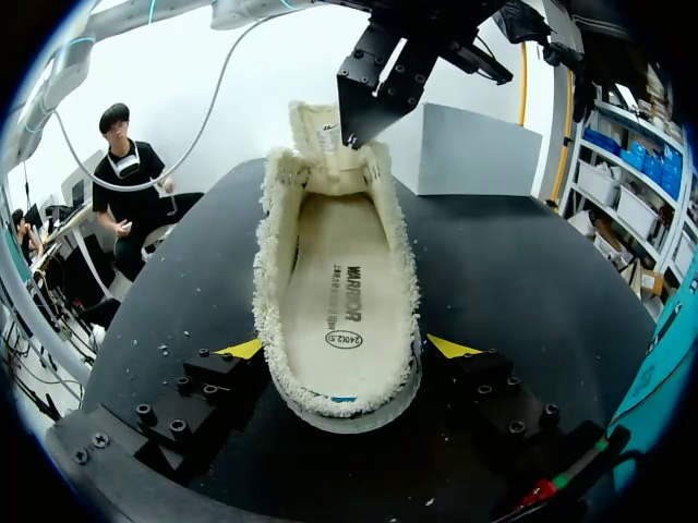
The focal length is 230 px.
<question>I need to know: is point 504,117 nearer the camera than point 459,316 is? Return a boolean.</question>
<answer>False</answer>
<question>Between point 220,168 and point 504,117, how far is it? Roughly is fine.</question>
<answer>1859 millimeters.</answer>
<question>Find the real distance, not the image one, between point 520,288 and point 476,233. Roughly is fine.</question>
<answer>94 millimeters.</answer>
<question>Tell me the distance between the camera and point 520,288. Roughly is fine.</question>
<answer>168 millimeters.</answer>
<question>Point 252,170 is how far from the camera? Roughly is fine.</question>
<answer>496 millimeters.</answer>
<question>What distance is point 220,168 from the camera at? Roughly is fine.</question>
<answer>1210 millimeters.</answer>
<question>Is distance camera to point 494,202 smaller than 100 millimeters? Return a boolean.</question>
<answer>False</answer>
<question>How far do you reckon point 494,202 is from point 252,170? Roughly is fine.</question>
<answer>523 millimeters.</answer>
